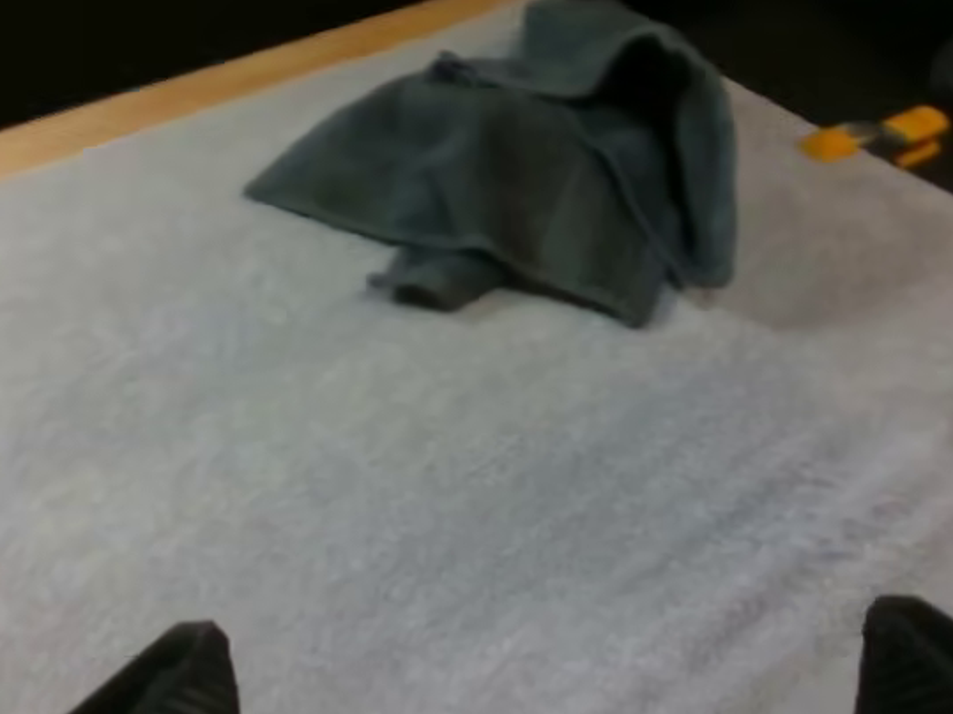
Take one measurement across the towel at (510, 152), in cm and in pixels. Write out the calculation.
Actual size ≈ 26.3 cm
Opposite edges: (304, 135), (734, 172)
Apparent size = √((734 - 304)² + (172 - 135)²) = 432 px
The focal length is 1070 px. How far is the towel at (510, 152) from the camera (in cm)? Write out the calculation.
Distance from the camera = focal length · actual size / apparent size = 1070 · 26.3 / 432 = 65.1 cm
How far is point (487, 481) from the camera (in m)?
0.494
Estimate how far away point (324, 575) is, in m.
0.450
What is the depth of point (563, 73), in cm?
67.1
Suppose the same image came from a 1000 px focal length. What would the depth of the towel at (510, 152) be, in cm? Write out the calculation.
Distance from the camera = focal length · actual size / apparent size = 1000 · 26.3 / 432 = 60.9 cm
